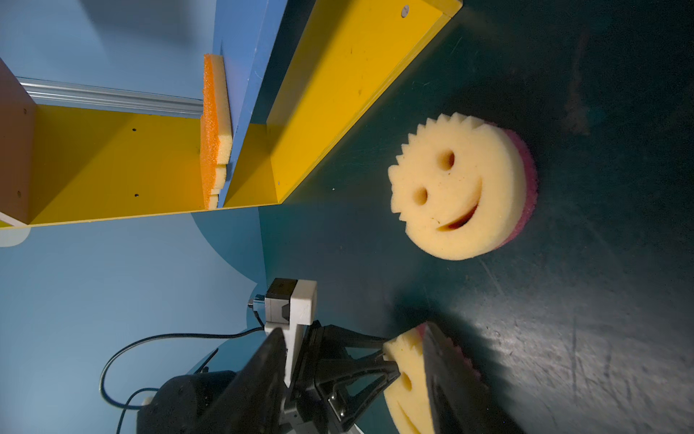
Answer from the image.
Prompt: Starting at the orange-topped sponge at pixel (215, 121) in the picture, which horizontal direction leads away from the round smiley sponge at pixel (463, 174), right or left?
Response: Left.

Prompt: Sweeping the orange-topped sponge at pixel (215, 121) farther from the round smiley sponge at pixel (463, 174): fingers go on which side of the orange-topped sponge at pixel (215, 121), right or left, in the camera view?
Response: Right.

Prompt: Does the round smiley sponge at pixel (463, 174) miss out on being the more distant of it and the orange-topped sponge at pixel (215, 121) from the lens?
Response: Yes.

